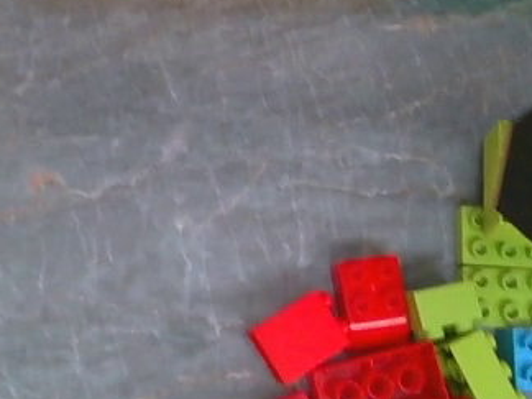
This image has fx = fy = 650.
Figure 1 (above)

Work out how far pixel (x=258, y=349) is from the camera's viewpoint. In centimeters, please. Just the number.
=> 33.1
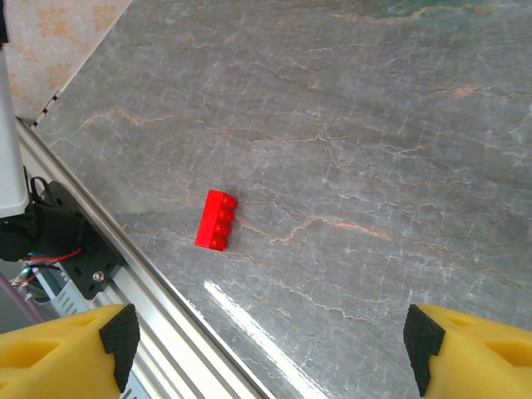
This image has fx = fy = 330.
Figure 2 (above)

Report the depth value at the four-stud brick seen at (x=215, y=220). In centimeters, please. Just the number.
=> 35.2
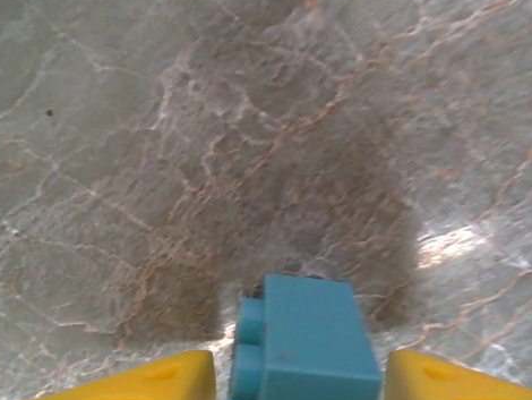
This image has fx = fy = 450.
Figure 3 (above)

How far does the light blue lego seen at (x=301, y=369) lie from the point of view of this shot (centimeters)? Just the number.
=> 6.8
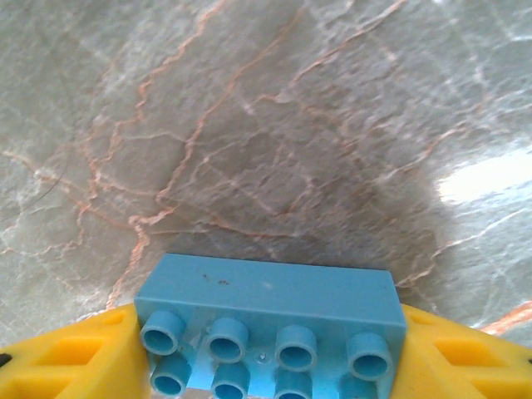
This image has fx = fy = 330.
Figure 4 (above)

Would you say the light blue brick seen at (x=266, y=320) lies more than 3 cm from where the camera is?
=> yes
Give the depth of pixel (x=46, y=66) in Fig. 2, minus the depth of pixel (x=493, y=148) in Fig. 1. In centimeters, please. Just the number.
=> 21.8
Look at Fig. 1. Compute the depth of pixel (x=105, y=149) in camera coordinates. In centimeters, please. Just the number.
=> 35.4
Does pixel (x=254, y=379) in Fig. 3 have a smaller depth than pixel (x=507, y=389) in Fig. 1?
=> yes
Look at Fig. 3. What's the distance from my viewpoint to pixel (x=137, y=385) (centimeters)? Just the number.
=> 7.4
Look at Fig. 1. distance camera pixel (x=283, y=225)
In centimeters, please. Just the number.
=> 35.9
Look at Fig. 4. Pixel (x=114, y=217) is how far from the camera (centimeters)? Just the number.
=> 9.2
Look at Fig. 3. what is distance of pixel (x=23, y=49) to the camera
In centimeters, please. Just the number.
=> 8.4
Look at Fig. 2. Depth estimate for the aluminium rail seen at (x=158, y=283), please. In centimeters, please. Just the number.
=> 39.3
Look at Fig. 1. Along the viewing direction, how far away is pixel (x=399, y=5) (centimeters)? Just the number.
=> 39.7
